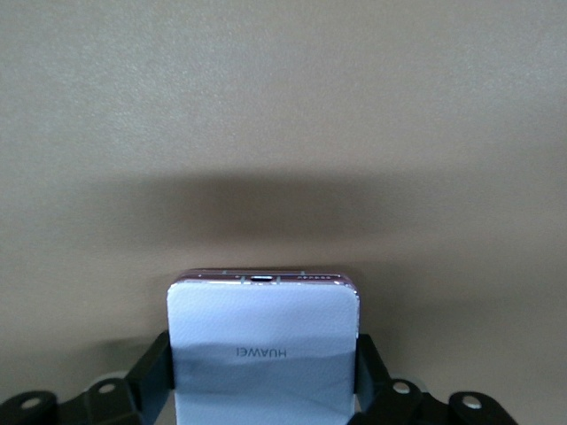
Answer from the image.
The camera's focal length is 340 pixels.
The direct distance between the surface at (x=314, y=327) and the pale-lilac folded phone at (x=264, y=328) works out to 1.9 centimetres.
The image puts the pale-lilac folded phone at (x=264, y=328) at a depth of 13.1 centimetres.
The depth of the surface at (x=308, y=409) is 13.7 centimetres.
Along the camera's viewing axis, the surface at (x=222, y=80) is 13.2 centimetres out.
